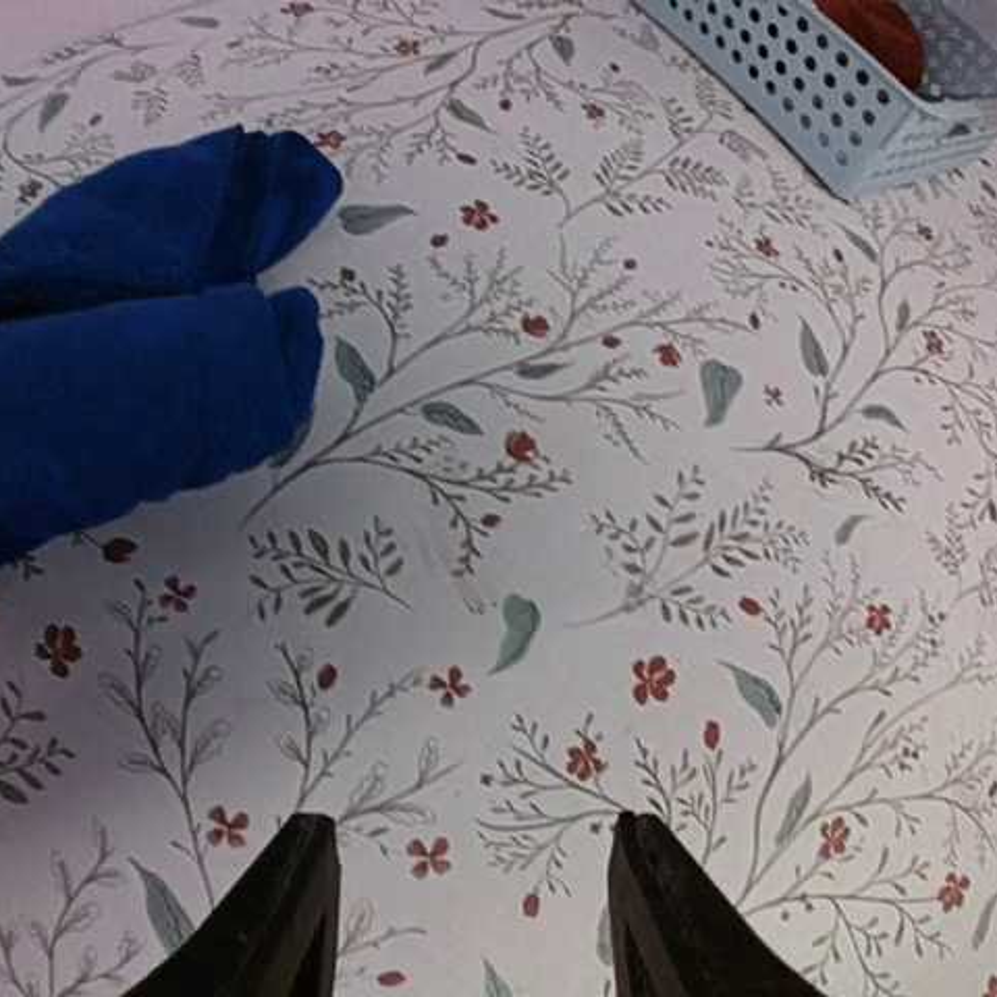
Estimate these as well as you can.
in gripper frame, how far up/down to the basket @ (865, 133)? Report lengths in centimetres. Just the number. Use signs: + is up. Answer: 12.5
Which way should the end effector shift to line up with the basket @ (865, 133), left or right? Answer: right
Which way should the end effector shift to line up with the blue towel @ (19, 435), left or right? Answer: left
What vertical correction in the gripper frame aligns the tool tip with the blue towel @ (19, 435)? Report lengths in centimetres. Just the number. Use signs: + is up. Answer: 2.8
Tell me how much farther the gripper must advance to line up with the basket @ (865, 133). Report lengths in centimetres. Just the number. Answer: 28.3
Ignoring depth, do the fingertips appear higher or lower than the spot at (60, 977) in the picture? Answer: higher
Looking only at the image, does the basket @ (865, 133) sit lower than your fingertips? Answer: no
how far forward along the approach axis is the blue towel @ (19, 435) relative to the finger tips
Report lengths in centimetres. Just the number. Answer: 9.6
